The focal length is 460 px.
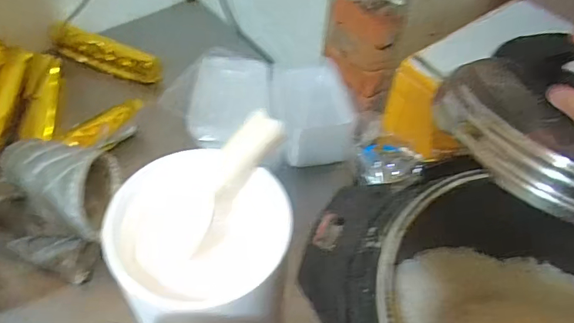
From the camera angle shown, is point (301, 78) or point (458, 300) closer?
point (458, 300)

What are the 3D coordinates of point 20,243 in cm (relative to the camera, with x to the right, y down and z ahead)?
(-36.0, 11.0, 63.2)

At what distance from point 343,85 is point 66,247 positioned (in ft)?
1.553

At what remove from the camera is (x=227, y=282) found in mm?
417

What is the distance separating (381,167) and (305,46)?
36.9 centimetres

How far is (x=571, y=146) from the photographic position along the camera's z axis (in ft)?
1.341

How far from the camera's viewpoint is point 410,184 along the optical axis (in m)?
0.434

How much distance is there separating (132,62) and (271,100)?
0.954 ft

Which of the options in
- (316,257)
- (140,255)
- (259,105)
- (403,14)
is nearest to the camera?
(316,257)

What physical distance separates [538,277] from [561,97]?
19.4cm

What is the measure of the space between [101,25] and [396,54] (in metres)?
0.605

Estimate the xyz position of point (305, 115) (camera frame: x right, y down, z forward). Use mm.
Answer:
(30, -73, 727)

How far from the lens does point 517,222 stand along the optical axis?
577 mm

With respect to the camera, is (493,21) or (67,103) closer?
(493,21)

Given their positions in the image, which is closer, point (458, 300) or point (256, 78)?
point (458, 300)

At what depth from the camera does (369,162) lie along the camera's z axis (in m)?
0.661

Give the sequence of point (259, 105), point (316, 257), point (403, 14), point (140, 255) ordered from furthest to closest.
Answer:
point (259, 105), point (403, 14), point (140, 255), point (316, 257)

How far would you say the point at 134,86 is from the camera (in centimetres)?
93.1

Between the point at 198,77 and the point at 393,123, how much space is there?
318mm

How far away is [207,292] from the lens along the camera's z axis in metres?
0.419

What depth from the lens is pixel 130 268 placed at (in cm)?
43.2

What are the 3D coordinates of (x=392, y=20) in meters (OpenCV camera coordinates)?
(0.155, -0.208, 0.680)

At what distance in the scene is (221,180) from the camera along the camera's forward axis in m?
0.434
